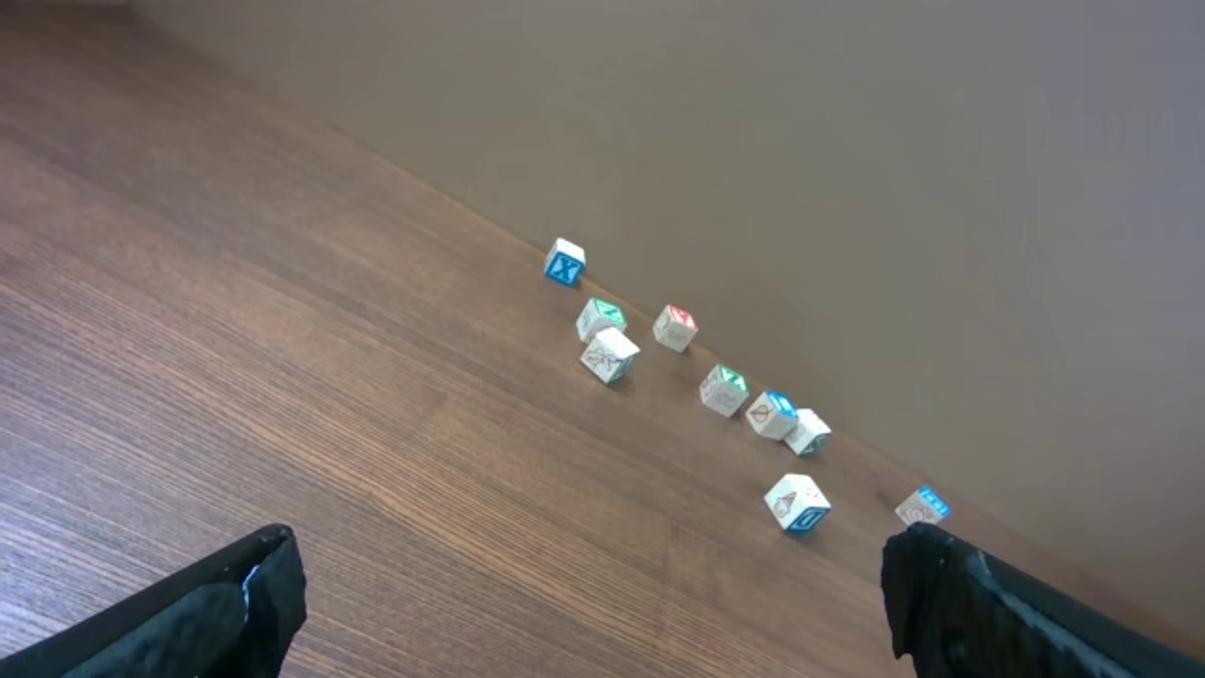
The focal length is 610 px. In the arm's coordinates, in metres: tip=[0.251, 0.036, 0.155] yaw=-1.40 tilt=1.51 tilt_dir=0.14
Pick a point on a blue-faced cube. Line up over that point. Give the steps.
Blue-faced cube: pixel (797, 501)
Going straight down, the gripper lands: below the image
Offset right in the image ≈ 0.247 m
Offset up in the image ≈ 0.261 m
Image right, in the arm's axes = (cos(yaw), sin(yaw)) = (cos(-1.40), sin(-1.40)) = (0.170, -0.985)
Image up, in the arm's axes = (-sin(yaw), cos(yaw)) = (0.985, 0.170)
Move = offset right * image right + offset up * image up = 0.247 * (0.170, -0.985) + 0.261 * (0.985, 0.170) = (0.299, -0.199) m
Goal = tip + move = (0.251, 0.036) + (0.299, -0.199) = (0.550, -0.163) m
Length of the move = sqrt(0.299^2 + (-0.199)^2) = 0.359 m
Already lined up (within 0.02 m)? 0.359 >= 0.02, so no
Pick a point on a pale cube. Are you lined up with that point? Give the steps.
Pale cube: pixel (609, 356)
Going straight down, the gripper lands: below the image
Offset right in the image ≈ 0.089 m
Offset up in the image ≈ 0.340 m
Image right, in the arm's axes = (cos(yaw), sin(yaw)) = (cos(-1.40), sin(-1.40)) = (0.170, -0.985)
Image up, in the arm's axes = (-sin(yaw), cos(yaw)) = (0.985, 0.170)
Move = offset right * image right + offset up * image up = 0.089 * (0.170, -0.985) + 0.340 * (0.985, 0.170) = (0.350, -0.030) m
Goal = tip + move = (0.251, 0.036) + (0.350, -0.030) = (0.601, 0.006) m
Length of the move = sqrt(0.350^2 + (-0.030)^2) = 0.351 m
Lined up (within 0.02 m)? 0.351 >= 0.02, so no
